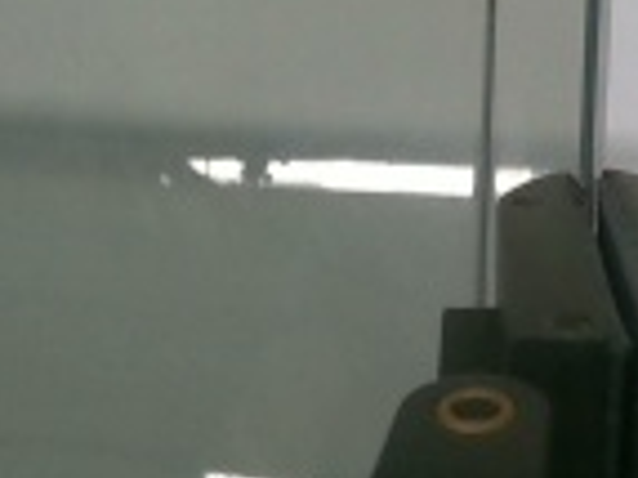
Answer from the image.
Question: Work out how far the surface at 87,440 is from the camera's viewpoint. A rough figure will do.
Answer: 19 cm

Question: Can you measure the surface at 158,346 to the surface at 403,279? A rough figure will do.
Answer: 5 cm

Question: How far away does the surface at 158,346 sit from the point where this was shot? A rough figure will do.
Answer: 19 cm

